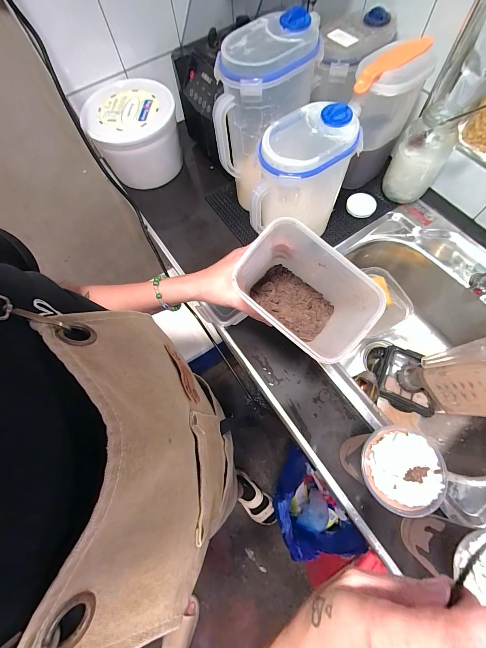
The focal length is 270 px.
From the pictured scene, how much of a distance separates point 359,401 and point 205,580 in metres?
1.125

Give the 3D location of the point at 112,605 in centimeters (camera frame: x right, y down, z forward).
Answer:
(-7.8, 16.9, 16.5)

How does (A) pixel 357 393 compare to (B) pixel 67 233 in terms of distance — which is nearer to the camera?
(A) pixel 357 393

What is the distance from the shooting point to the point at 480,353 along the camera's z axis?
1.503ft

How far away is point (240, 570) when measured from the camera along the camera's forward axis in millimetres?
1097

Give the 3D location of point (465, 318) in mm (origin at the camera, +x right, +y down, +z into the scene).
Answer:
(503, -13, 618)

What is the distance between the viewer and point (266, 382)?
19.98 inches

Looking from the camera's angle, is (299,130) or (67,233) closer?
(299,130)

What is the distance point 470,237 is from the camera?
2.003 ft

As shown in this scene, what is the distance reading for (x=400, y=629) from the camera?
156mm

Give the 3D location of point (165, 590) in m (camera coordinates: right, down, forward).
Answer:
(-0.054, 0.186, 0.191)

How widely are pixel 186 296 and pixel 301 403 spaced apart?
0.283 m

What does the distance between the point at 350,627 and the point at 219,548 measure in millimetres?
1236

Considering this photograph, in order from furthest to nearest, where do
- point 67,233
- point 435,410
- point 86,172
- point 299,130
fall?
point 67,233 > point 86,172 > point 435,410 > point 299,130

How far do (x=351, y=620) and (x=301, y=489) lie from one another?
0.757 meters

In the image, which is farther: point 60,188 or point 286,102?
point 60,188

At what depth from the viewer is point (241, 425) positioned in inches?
51.18

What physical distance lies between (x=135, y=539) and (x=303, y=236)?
0.290m

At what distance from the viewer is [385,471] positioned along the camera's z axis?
0.998 feet

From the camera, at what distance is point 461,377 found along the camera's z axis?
0.525 metres

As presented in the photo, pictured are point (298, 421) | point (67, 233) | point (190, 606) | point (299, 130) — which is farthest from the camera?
point (190, 606)

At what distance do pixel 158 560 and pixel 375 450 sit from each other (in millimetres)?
249

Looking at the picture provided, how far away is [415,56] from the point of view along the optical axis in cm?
46.3
